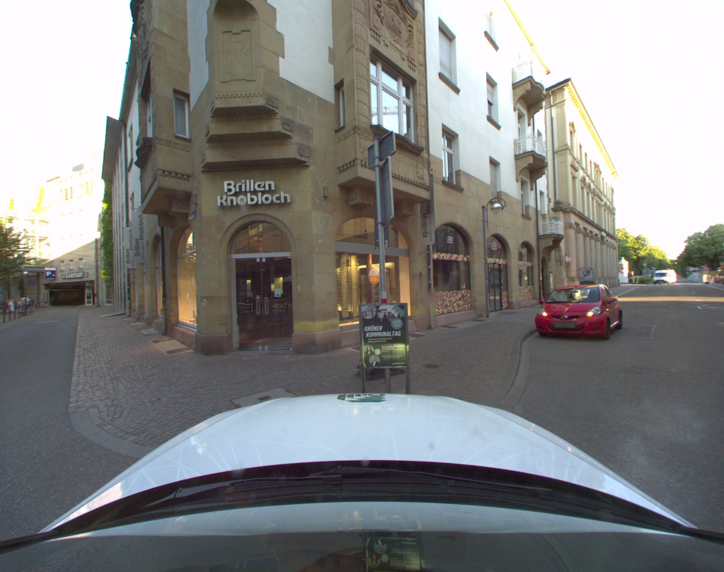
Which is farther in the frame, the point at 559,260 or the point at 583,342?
the point at 559,260

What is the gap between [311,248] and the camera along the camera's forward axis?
21.7 feet

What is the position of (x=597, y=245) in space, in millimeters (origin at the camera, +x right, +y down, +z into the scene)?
(26878, -4539, 33667)

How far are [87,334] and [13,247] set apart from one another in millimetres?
30037

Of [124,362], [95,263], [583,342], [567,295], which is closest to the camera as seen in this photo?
[124,362]

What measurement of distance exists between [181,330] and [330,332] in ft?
15.9

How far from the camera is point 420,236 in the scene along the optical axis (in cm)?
947

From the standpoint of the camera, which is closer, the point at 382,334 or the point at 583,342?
the point at 382,334

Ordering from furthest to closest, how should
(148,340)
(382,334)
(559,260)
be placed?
(559,260), (148,340), (382,334)

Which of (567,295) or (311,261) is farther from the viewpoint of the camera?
(567,295)

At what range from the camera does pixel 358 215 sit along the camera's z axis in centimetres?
763

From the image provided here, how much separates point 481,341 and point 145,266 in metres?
16.6

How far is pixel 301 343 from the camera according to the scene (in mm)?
6548

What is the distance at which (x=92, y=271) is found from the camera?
1365 inches

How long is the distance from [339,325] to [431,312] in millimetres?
3762

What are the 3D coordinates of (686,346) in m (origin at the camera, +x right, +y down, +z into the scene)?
(6.86, 1.27, 6.29)

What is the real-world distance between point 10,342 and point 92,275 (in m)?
32.1

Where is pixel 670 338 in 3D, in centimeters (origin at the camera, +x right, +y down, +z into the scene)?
(757, 126, 729)

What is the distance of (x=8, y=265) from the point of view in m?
29.0

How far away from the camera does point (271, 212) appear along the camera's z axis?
663 cm

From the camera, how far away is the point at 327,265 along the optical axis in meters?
6.91

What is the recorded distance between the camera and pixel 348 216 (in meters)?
7.39

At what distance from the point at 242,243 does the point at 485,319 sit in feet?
31.7
